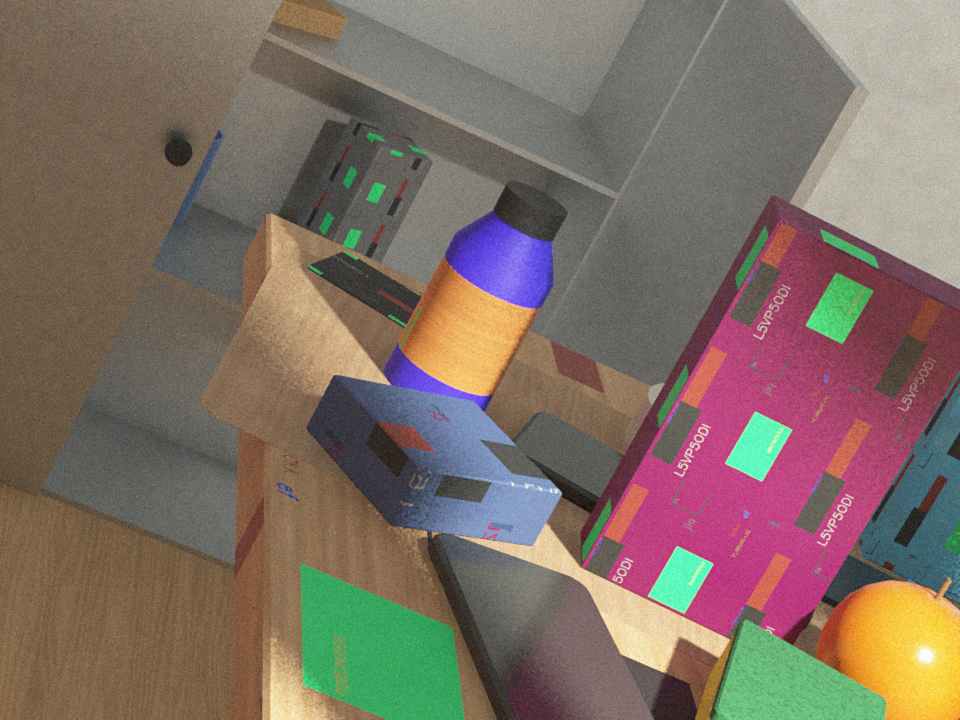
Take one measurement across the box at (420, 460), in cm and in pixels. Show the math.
True size ≈ 10.0 cm
Edge pixels: (316, 440), (556, 487)
Apparent size = √((556 − 316)² + (487 − 440)²) = 245 px
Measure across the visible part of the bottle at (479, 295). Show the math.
True size ≈ 4.8 cm
Edge pixels: (435, 272), (532, 323)
Apparent size = √((532 − 435)² + (323 − 272)²) = 110 px
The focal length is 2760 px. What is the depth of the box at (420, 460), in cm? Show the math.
Distance from the camera = focal length × true size ÷ apparent size = 2760 × 10.0 ÷ 245 = 112.7 cm
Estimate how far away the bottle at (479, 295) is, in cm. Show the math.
Distance from the camera = focal length × true size ÷ apparent size = 2760 × 4.8 ÷ 110 = 120.4 cm
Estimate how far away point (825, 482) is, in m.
1.122
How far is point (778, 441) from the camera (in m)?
1.116
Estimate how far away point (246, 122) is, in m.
3.031
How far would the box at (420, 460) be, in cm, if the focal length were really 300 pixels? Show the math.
Distance from the camera = focal length × true size ÷ apparent size = 300 × 10.0 ÷ 245 = 12.2 cm
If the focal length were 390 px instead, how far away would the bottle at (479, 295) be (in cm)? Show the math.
Distance from the camera = focal length × true size ÷ apparent size = 390 × 4.8 ÷ 110 = 17.0 cm
